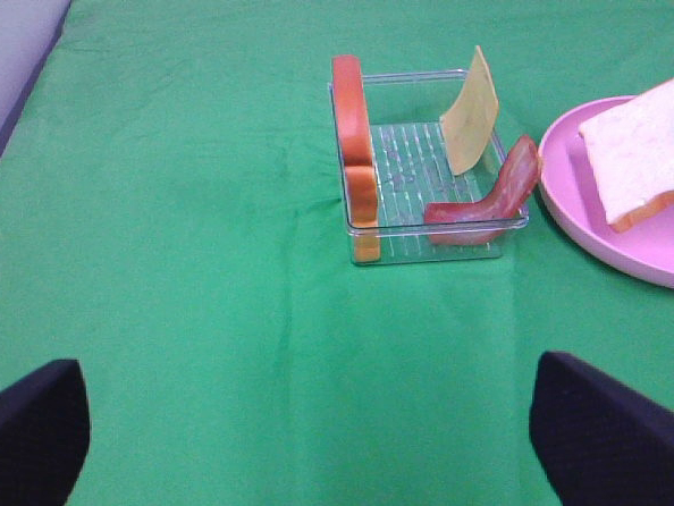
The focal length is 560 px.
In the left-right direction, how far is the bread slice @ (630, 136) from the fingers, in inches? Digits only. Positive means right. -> 10.3
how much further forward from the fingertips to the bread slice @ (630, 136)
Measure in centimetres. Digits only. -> 35.0
